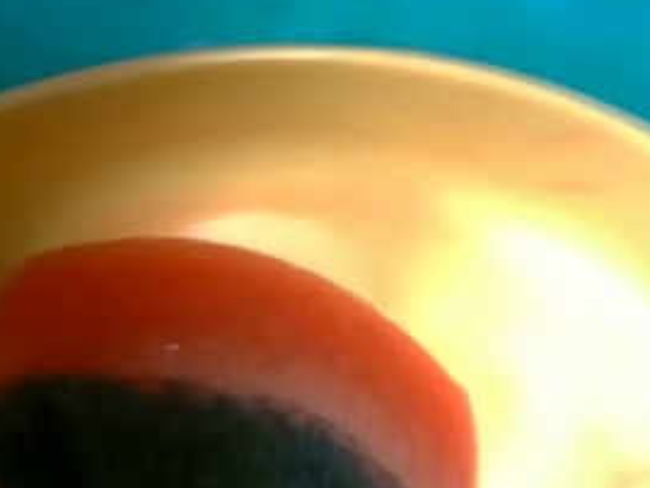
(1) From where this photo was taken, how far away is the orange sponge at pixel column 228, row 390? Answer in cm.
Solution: Approximately 8.9 cm
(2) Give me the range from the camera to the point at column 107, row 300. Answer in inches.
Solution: Approximately 3.6 in
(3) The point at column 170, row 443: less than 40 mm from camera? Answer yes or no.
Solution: No
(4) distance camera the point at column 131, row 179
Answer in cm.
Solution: Approximately 9.4 cm
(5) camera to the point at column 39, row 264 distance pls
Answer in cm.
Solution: Approximately 9.2 cm
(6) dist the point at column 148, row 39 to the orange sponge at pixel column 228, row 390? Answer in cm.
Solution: Approximately 4.4 cm
